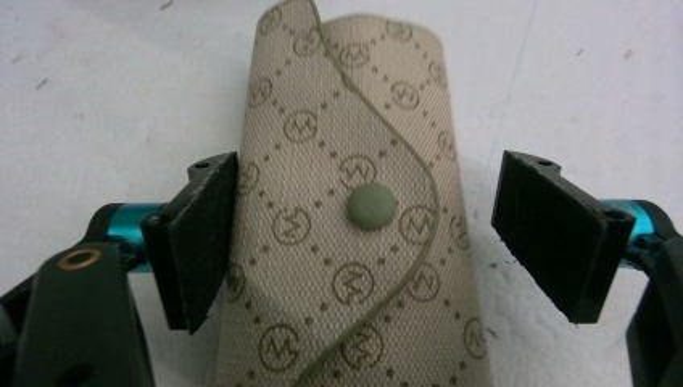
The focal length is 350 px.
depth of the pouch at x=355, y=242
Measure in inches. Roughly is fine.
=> about 3 inches
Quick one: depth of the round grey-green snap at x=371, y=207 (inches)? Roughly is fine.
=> about 3 inches
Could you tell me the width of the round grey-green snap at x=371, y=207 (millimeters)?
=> about 12 millimeters
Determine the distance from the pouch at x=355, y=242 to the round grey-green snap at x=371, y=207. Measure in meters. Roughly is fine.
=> about 0.01 meters
